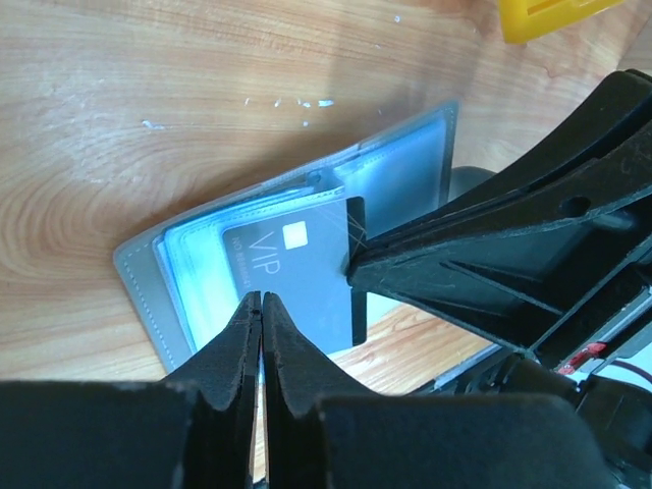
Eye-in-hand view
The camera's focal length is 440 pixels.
Operator question: is the blue-grey card marked VIP to the gripper's left in this view? -> No.
What's the remaining forward stroke to the blue-grey card marked VIP? Answer in millimeters. -> Roughly 25 millimetres.
